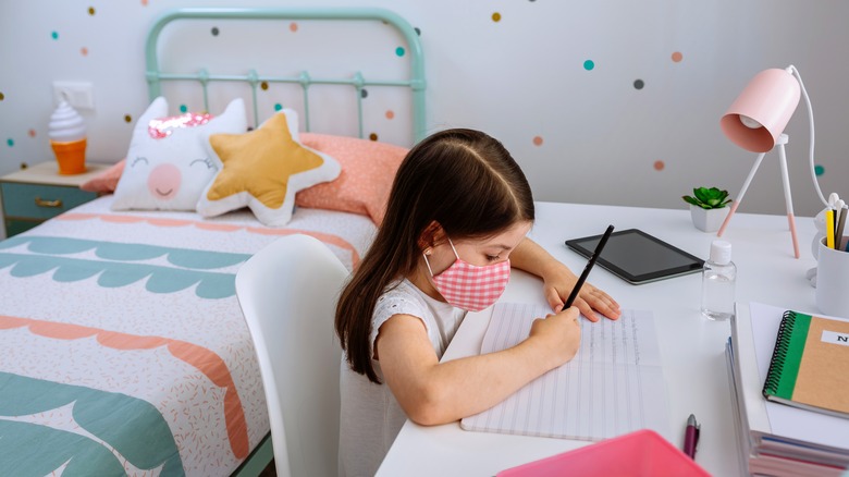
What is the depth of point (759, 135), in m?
1.256
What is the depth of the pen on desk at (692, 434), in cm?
82.6
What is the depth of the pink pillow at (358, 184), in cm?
232.4
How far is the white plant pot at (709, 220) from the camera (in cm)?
151.4
